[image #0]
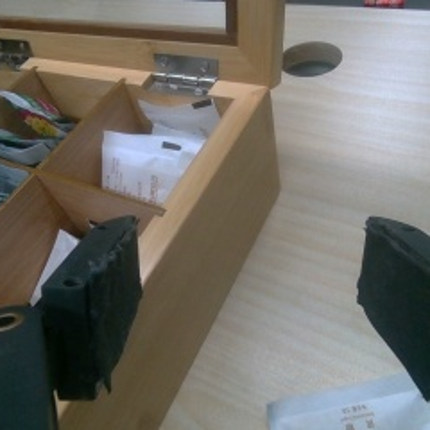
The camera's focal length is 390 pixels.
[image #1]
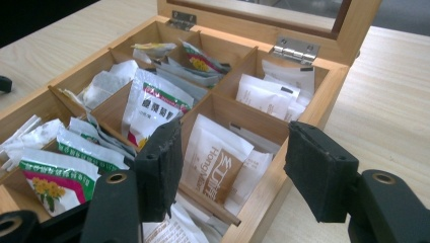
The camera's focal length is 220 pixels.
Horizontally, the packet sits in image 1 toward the left.
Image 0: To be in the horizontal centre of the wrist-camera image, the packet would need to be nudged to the left.
